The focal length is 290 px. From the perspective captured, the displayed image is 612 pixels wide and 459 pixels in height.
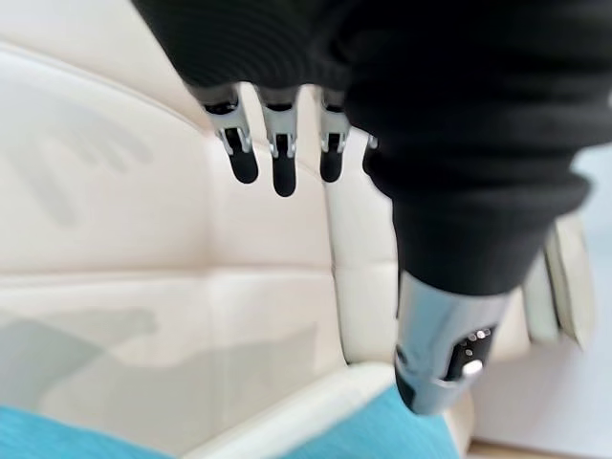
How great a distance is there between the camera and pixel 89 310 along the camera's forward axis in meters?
0.23

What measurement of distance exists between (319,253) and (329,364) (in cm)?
21.1

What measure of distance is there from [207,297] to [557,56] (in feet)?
1.16

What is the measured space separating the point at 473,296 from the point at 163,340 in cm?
30.0

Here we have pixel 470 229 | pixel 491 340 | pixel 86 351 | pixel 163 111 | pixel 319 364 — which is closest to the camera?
pixel 470 229

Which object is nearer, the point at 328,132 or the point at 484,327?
the point at 484,327

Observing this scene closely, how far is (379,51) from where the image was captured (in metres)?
0.05

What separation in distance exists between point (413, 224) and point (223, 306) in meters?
0.34

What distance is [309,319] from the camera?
20.18 inches

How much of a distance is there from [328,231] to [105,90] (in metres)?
0.44

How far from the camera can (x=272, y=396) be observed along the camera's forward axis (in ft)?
1.32

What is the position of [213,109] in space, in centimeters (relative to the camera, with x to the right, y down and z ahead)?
(-4.3, -5.4, 12.3)

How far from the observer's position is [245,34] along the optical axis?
0.06m

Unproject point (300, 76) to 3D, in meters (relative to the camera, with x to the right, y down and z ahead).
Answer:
(-0.004, -0.040, 0.072)

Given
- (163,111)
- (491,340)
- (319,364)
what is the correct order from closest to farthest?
(491,340) → (163,111) → (319,364)

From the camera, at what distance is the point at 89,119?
0.25 meters

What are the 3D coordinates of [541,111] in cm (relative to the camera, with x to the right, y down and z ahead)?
(3.7, -2.1, 4.8)

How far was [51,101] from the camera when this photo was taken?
232 millimetres

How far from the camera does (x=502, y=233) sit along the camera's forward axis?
0.190 ft

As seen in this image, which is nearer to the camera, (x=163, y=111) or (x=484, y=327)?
(x=484, y=327)

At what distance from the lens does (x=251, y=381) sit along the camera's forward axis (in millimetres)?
377

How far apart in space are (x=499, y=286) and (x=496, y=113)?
0.124 feet

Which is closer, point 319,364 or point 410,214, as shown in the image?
point 410,214
